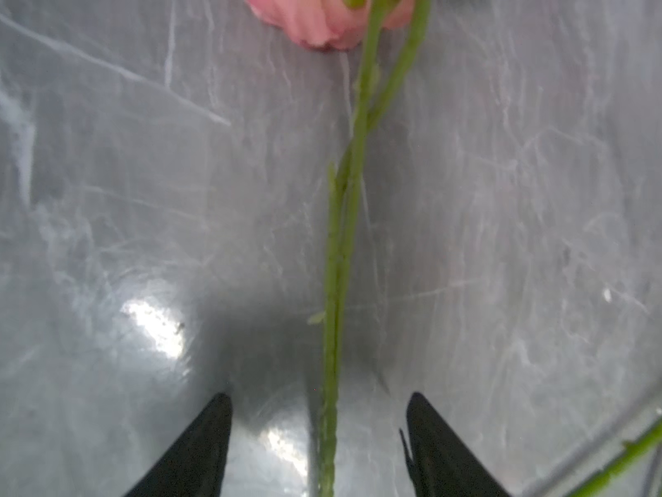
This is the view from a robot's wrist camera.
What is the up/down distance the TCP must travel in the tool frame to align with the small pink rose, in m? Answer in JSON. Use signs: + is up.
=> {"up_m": 0.107}
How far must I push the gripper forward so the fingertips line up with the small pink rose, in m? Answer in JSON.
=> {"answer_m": 0.038}
